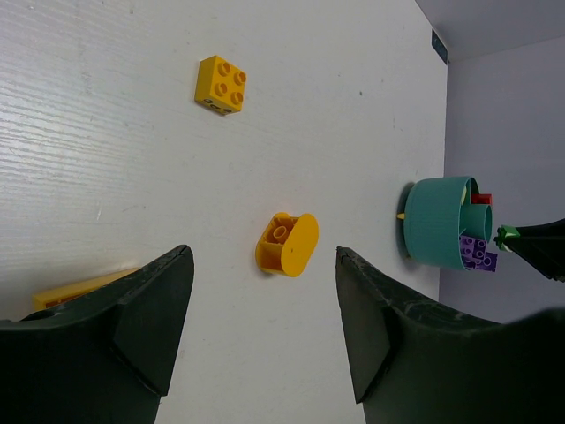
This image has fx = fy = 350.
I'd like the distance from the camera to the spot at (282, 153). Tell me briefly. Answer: The spot at (282, 153) appears at a camera distance of 339 millimeters.
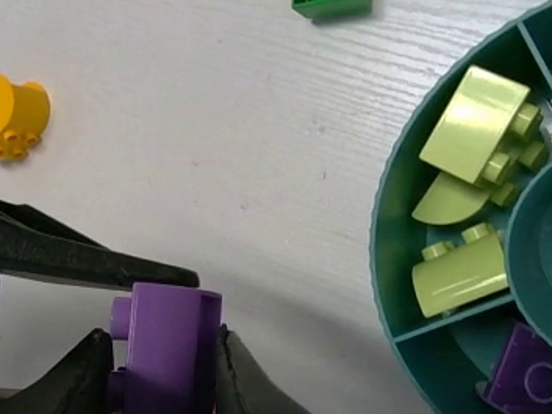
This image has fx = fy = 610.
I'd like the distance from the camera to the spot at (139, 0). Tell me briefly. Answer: The spot at (139, 0) appears at a camera distance of 372 millimeters.
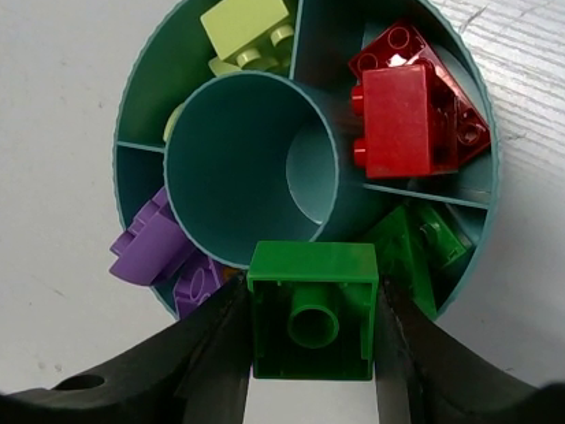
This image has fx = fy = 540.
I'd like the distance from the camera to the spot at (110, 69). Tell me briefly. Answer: The spot at (110, 69) appears at a camera distance of 341 millimeters.
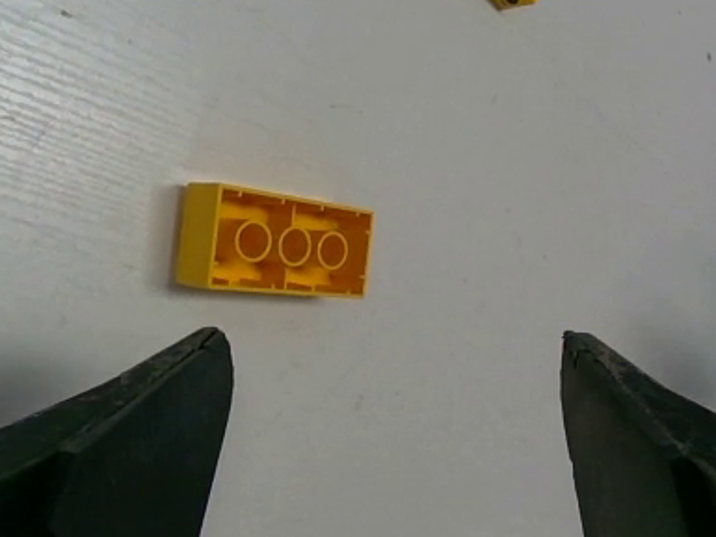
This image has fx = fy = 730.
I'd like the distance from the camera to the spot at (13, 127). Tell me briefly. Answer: The spot at (13, 127) appears at a camera distance of 202 millimeters.
